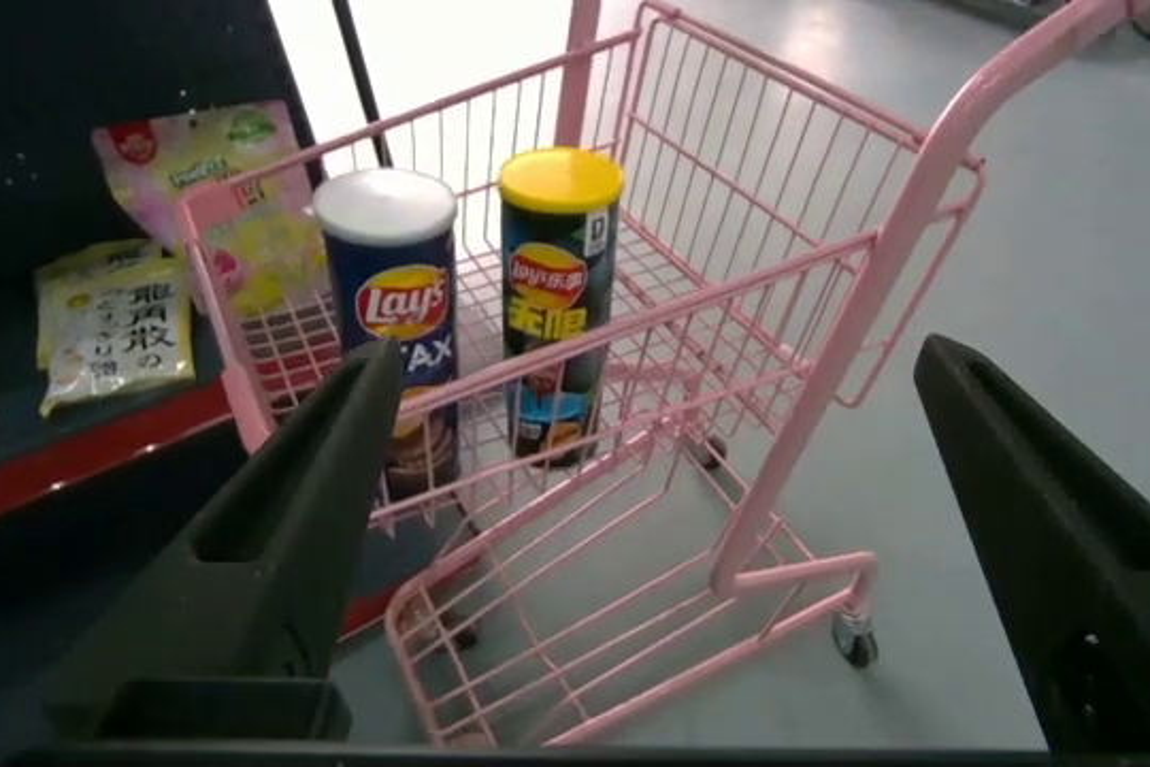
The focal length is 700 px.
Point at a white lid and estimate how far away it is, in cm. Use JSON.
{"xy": [384, 205], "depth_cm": 32.2}
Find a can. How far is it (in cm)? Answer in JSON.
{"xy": [559, 182], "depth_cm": 35.5}
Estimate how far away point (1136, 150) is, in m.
2.051
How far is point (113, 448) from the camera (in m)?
0.655
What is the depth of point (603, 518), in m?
1.136
